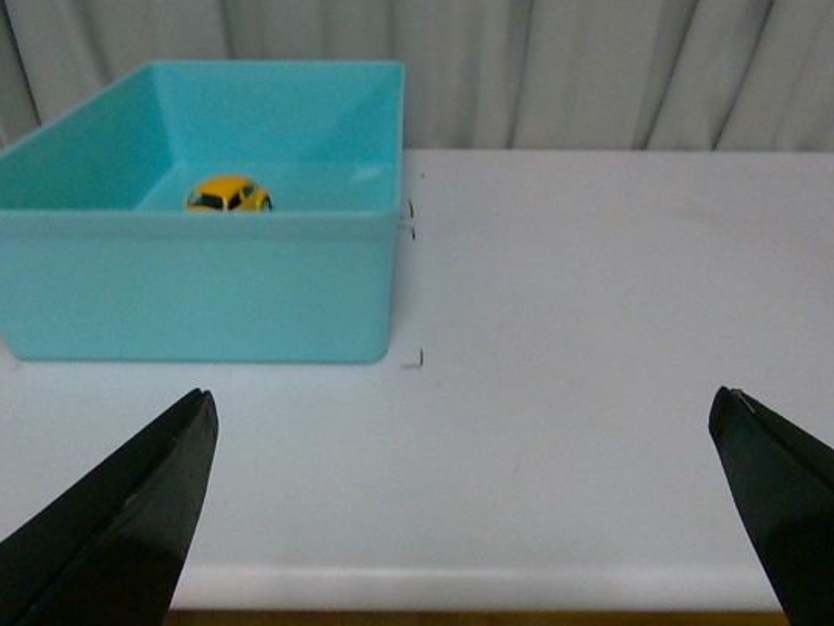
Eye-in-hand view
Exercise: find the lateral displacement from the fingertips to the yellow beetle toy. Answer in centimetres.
Left 14.5 centimetres

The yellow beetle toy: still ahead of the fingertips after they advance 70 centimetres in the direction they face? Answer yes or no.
No

